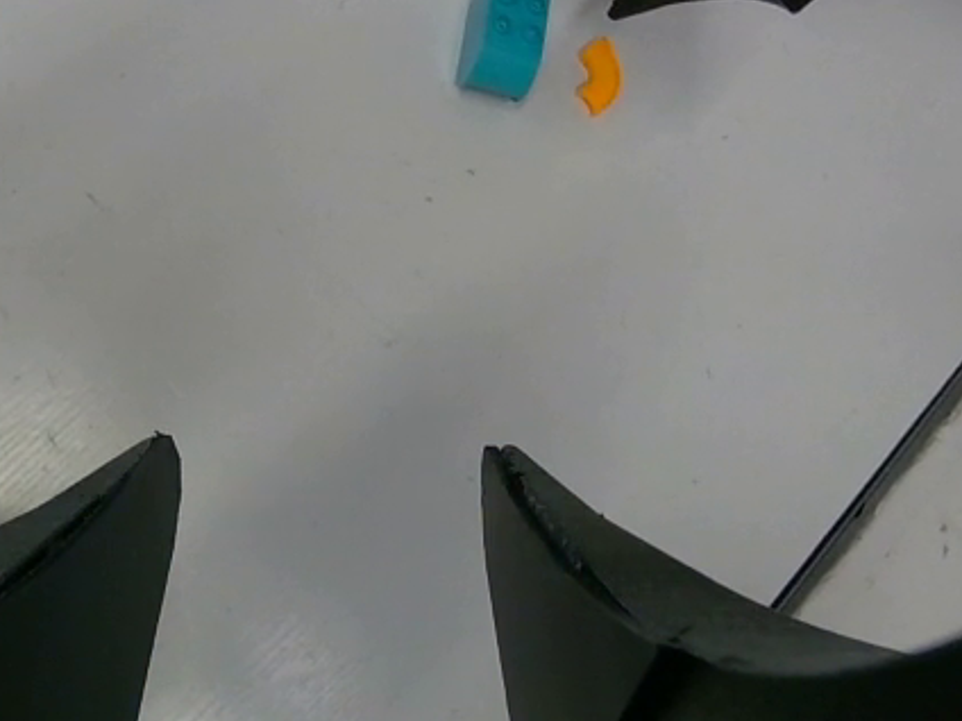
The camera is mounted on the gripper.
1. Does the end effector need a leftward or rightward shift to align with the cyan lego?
Right
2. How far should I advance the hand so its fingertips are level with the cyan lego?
12.9in
